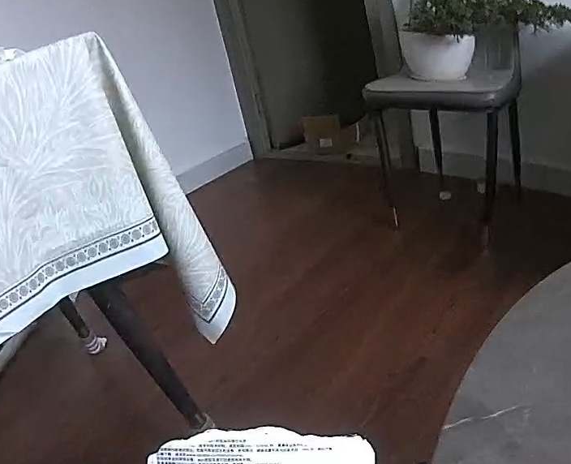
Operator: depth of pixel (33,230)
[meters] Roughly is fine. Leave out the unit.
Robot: 0.50
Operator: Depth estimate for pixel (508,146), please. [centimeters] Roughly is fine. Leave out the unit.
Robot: 159
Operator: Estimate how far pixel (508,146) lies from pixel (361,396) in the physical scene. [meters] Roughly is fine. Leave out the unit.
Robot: 1.11
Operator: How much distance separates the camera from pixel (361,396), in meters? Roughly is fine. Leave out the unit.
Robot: 0.91
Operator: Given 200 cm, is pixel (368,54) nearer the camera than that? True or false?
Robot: False
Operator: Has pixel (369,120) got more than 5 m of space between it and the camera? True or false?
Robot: False
